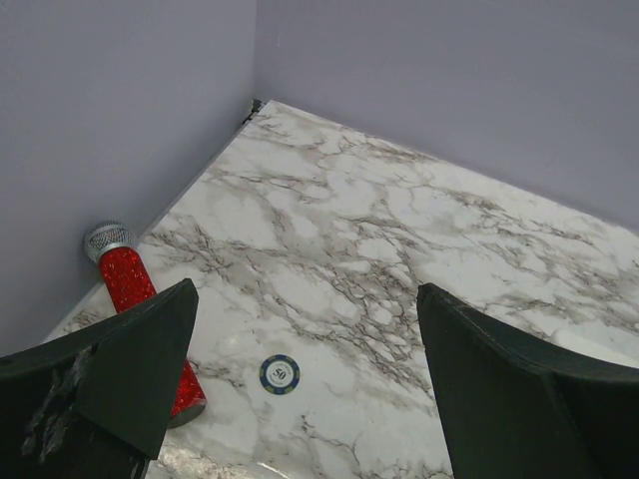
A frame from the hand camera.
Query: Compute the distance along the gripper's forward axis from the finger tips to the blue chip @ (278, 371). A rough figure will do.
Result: ~70 mm
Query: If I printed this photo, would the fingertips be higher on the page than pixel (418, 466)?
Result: Yep
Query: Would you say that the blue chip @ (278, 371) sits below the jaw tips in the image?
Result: Yep
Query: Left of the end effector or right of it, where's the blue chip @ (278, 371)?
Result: Left
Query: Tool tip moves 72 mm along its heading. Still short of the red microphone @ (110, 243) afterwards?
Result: Yep
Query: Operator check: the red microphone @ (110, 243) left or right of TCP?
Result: Left
